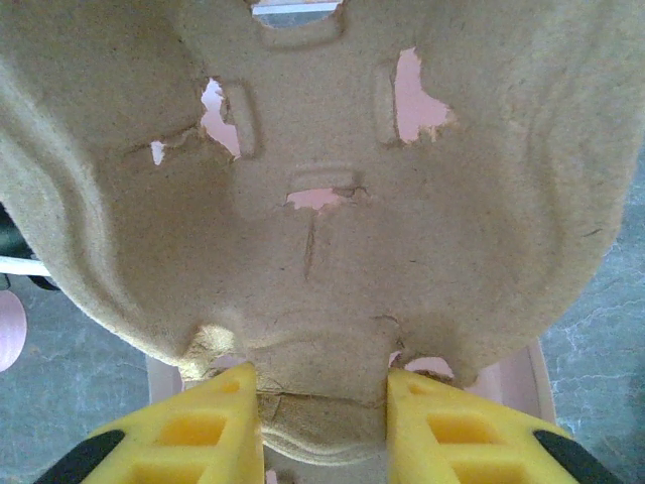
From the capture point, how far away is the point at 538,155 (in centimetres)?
6.8

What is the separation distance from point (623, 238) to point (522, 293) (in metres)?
0.31

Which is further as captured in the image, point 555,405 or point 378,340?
point 555,405

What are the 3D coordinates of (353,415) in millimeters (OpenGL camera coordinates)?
(6, -39, -88)

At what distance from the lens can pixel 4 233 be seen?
0.601ft

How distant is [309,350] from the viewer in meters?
0.09

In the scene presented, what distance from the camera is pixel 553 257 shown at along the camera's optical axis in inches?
2.92

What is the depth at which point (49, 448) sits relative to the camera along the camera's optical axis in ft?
1.50

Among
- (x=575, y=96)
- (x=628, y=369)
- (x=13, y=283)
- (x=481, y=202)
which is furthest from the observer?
(x=13, y=283)

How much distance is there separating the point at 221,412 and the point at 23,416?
1.848ft

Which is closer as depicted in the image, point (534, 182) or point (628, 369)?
point (534, 182)

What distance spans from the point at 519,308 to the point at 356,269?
0.04m

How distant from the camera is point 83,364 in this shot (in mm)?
457

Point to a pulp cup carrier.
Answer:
(324, 201)

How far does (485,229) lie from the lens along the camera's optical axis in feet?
0.27

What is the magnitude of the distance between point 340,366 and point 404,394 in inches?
0.63

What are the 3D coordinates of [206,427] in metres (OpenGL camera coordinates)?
(-0.022, -0.034, -0.071)

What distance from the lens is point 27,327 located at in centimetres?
48.9
